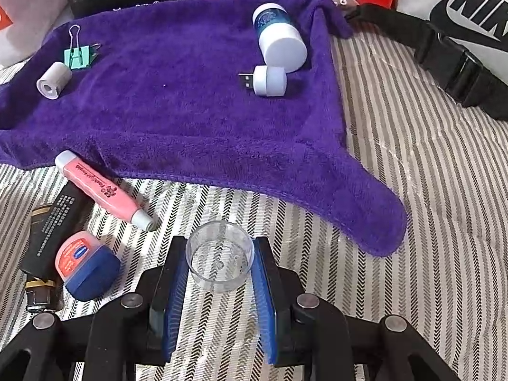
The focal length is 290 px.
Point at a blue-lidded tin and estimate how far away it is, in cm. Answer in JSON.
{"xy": [86, 266], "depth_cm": 14.2}
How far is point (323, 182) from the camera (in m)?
0.14
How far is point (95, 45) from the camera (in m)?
0.32
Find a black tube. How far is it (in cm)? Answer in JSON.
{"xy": [55, 228], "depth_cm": 16.3}
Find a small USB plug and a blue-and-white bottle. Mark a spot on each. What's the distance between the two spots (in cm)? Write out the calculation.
Small USB plug: pixel (269, 80), depth ≈ 20.0 cm
Blue-and-white bottle: pixel (278, 38), depth ≈ 20.5 cm
Gap in the image plane ≈ 3.8 cm
Depth gap = 20.5 - 20.0 = 0.5 cm
Total distance = √(gap in the image plane² + depth gap²) = √(3.8² + 0.5²) = 3.8 cm
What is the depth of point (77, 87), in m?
0.28
